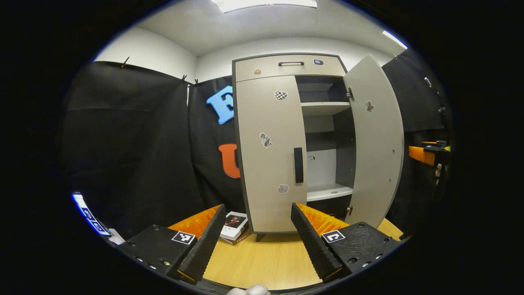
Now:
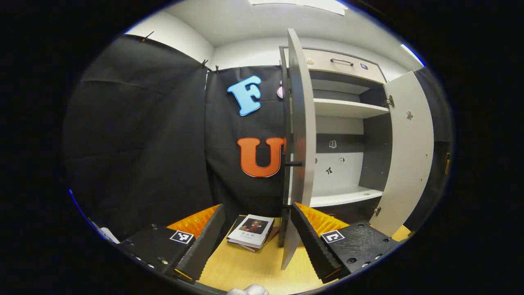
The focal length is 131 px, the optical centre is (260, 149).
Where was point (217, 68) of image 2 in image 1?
[196, 81]
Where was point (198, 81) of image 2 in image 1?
[180, 96]
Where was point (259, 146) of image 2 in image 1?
[237, 150]
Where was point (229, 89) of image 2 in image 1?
[208, 101]
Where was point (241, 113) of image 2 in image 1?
[220, 122]
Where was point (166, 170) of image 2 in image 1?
[159, 176]
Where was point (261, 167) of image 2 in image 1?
[240, 169]
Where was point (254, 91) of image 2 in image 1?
[229, 101]
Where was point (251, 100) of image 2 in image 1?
[228, 109]
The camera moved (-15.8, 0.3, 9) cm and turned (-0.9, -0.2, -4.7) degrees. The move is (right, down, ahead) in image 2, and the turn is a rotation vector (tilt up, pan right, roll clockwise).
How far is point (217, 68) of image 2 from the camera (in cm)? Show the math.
Match in image 1: (196, 81)
Lens distortion: too large to triangulate
Depth by eye ~ 84.1 cm
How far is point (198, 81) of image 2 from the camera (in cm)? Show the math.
Match in image 1: (180, 96)
Lens distortion: too large to triangulate
Depth by eye ~ 73.3 cm
